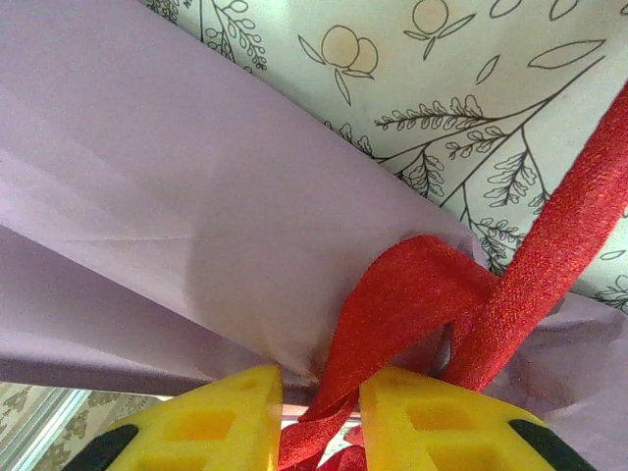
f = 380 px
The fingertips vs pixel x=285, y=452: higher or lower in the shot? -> higher
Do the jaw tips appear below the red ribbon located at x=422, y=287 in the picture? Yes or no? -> yes
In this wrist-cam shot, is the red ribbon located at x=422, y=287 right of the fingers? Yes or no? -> yes
